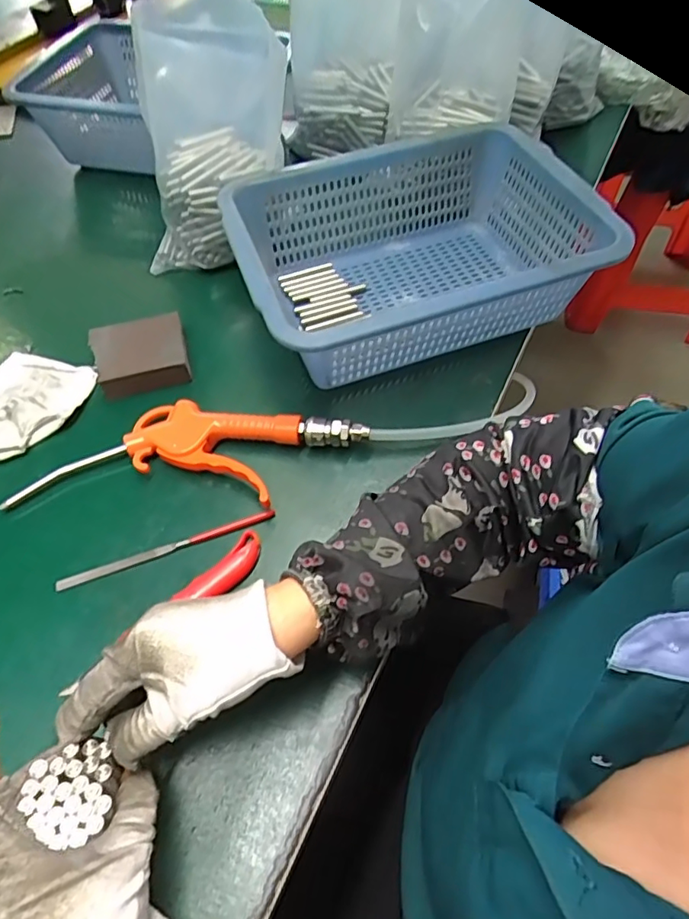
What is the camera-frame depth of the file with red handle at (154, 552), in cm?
39.4
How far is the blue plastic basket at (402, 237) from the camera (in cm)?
49.7
